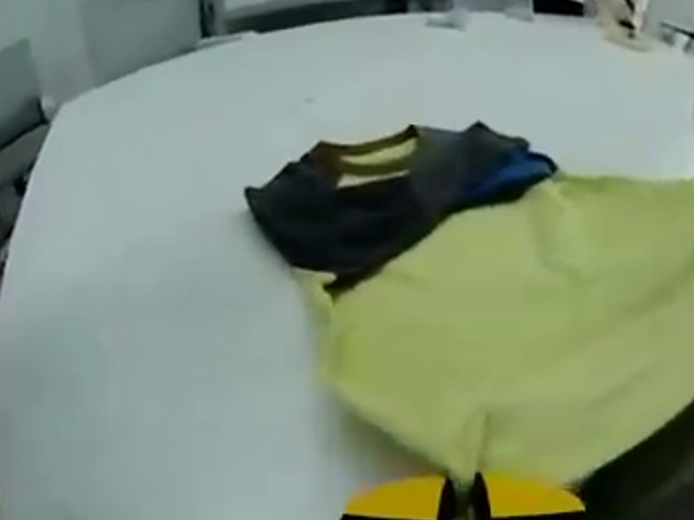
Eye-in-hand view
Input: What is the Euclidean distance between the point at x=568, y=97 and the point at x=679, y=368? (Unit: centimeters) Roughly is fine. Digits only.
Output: 63
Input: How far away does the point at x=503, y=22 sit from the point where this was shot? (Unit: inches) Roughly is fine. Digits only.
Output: 46
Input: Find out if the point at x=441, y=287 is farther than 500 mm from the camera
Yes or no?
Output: No
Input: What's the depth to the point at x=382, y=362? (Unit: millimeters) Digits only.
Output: 248
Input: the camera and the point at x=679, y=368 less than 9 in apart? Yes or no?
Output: Yes
